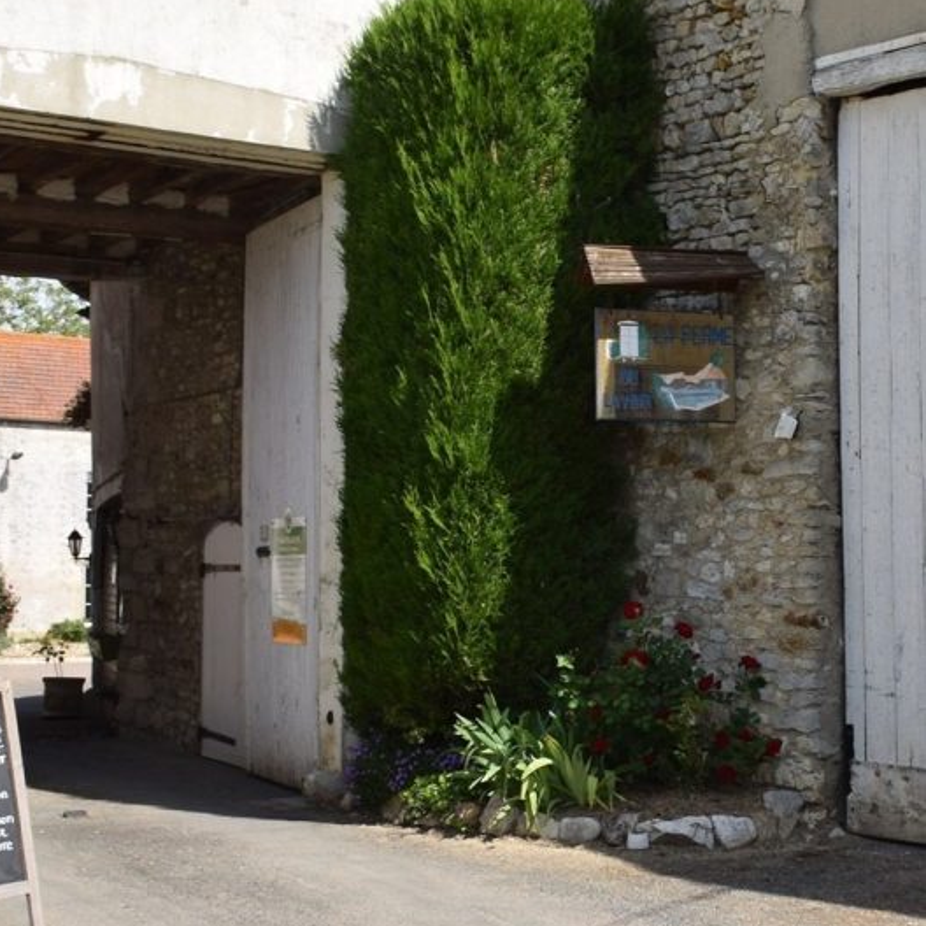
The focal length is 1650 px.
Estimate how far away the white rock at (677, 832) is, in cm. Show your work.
Edge pixels: (648, 832), (713, 832)
Actual span ≈ 33.0 cm
Apparent span = 713 - 648 = 65 px
Distance from the camera = focal length · actual span / apparent span = 1650 · 33.0 / 65 = 837.7 cm
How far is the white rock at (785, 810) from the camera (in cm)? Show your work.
Edge pixels: (782, 787), (782, 839)
Actual span ≈ 26.3 cm
Apparent span = 839 - 787 = 52 px
Distance from the camera = focal length · actual span / apparent span = 1650 · 26.3 / 52 = 834.5 cm
